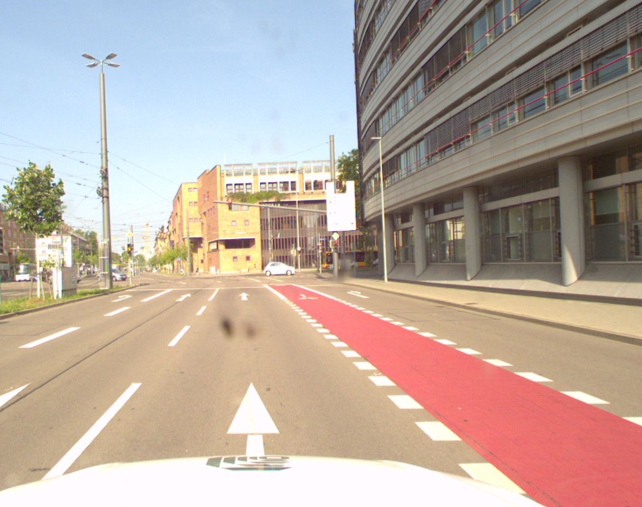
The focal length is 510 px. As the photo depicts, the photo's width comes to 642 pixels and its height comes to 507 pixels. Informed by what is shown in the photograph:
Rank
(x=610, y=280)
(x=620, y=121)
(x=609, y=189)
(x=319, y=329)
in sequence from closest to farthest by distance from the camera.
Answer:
(x=319, y=329), (x=620, y=121), (x=610, y=280), (x=609, y=189)

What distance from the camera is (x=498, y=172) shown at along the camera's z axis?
19702 millimetres

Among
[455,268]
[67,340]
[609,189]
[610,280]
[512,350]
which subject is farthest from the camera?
[455,268]

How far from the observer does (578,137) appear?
51.1ft

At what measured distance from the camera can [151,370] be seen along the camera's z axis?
23.1ft

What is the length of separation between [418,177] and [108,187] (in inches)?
709

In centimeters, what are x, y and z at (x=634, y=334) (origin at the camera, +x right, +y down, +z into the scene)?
(556, 146, 1026)

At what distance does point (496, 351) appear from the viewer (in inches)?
355

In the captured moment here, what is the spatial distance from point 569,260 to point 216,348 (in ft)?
40.2

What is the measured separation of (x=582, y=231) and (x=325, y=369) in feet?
40.5

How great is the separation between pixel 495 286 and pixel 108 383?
17.0 m

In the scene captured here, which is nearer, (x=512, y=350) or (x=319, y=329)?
(x=512, y=350)

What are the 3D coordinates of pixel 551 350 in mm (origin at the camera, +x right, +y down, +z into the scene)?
(3729, 1606, 9168)

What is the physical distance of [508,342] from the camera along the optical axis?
991cm

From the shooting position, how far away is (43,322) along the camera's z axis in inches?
510

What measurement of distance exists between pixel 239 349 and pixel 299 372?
2.06 meters

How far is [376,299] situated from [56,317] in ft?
38.9

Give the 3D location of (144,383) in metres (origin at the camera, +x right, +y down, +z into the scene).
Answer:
(-2.34, 1.69, 6.34)

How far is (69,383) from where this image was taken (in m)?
6.13

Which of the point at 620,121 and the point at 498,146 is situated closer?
the point at 620,121

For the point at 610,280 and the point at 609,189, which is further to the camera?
the point at 609,189

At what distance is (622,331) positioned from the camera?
34.7ft

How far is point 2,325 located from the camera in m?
12.2
